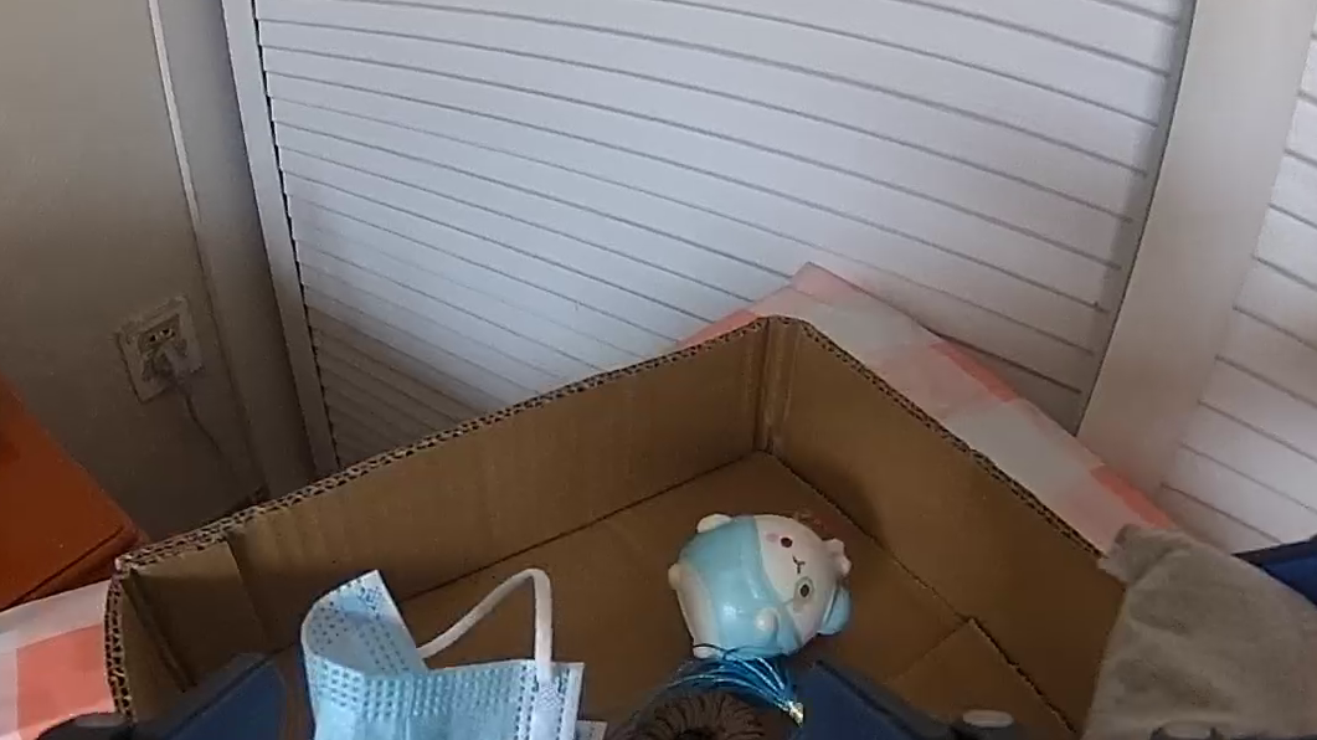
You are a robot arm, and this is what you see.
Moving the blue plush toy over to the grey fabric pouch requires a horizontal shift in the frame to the right.
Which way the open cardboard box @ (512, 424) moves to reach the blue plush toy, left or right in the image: right.
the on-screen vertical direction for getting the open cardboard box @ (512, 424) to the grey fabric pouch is down
